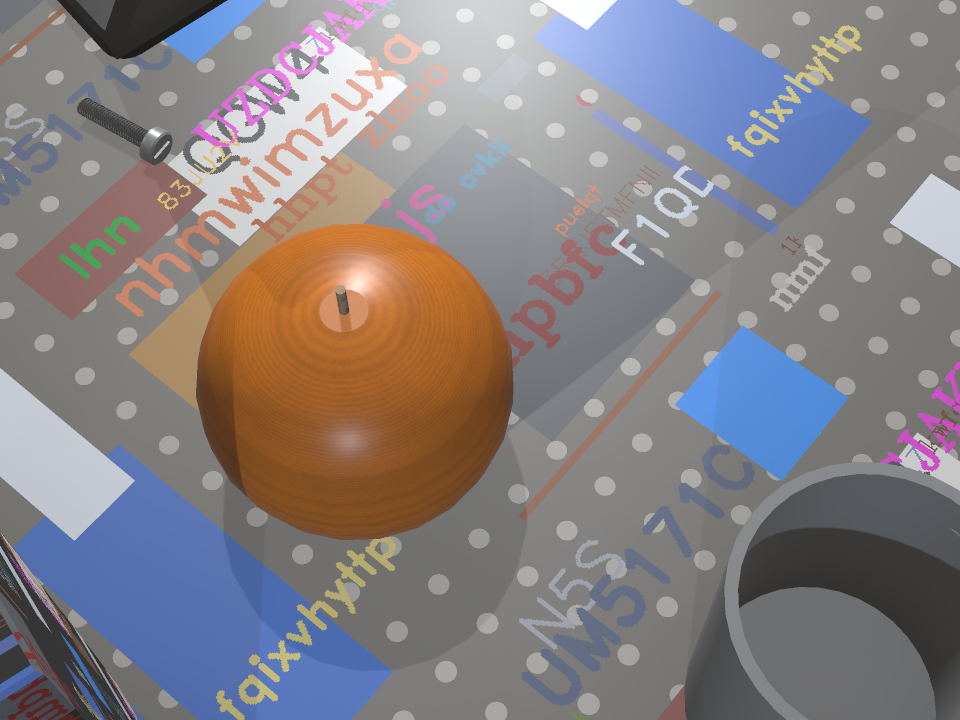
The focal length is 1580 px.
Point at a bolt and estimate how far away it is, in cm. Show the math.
Location: (146, 140)
Edges: (77, 106), (168, 152)
Span in pixels = √((168 - 77)² + (152 - 106)²) = 102 px
Actual span ≈ 3.3 cm
Distance from the camera = focal length × actual span / span in pixels = 1580 × 3.3 / 102 = 51.1 cm
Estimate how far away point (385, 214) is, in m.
0.489
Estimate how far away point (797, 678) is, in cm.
41.7
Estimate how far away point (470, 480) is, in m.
0.407
